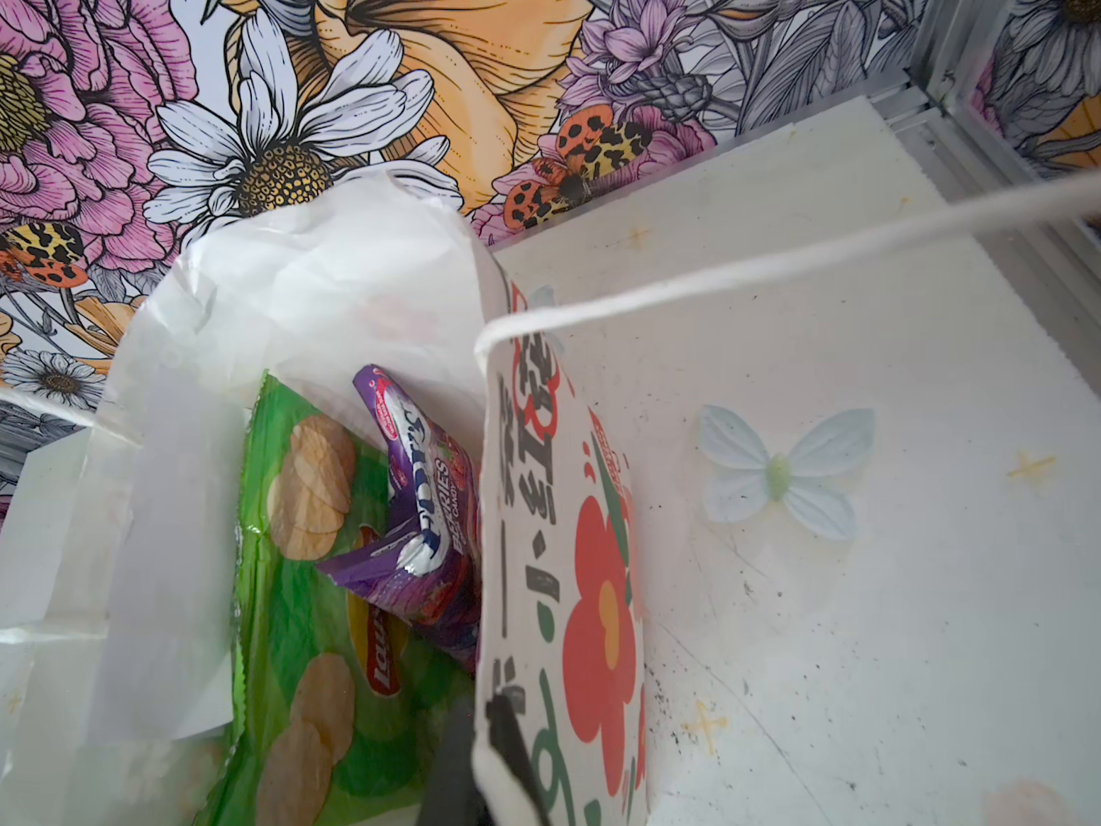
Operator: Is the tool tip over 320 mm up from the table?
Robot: Nope
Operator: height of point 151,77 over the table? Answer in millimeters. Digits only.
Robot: 242
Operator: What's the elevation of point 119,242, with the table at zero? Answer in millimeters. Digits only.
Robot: 161
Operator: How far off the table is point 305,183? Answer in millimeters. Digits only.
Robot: 127
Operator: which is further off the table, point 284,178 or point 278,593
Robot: point 278,593
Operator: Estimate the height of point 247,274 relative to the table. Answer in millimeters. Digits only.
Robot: 236
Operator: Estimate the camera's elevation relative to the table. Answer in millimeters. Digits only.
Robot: 349
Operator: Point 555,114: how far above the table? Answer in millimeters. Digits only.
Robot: 78
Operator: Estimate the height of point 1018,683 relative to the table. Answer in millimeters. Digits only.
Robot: 0
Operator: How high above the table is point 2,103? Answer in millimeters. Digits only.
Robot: 277
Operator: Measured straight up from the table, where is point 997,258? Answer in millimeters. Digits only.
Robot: 0
